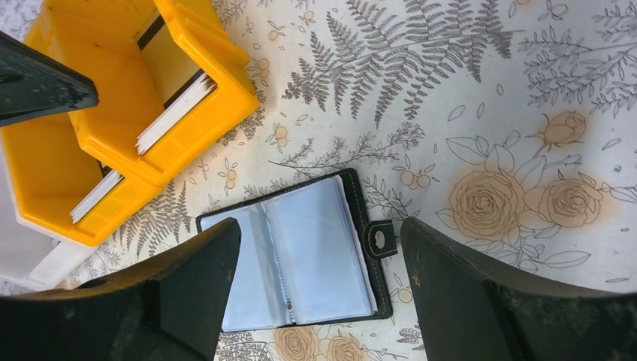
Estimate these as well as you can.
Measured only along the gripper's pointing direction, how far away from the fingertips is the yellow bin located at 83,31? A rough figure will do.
Still 20 centimetres.

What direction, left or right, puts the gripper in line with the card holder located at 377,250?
Hmm, right.

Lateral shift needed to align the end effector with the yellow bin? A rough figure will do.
Maybe 21 centimetres to the left.

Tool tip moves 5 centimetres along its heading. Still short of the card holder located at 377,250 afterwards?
No.

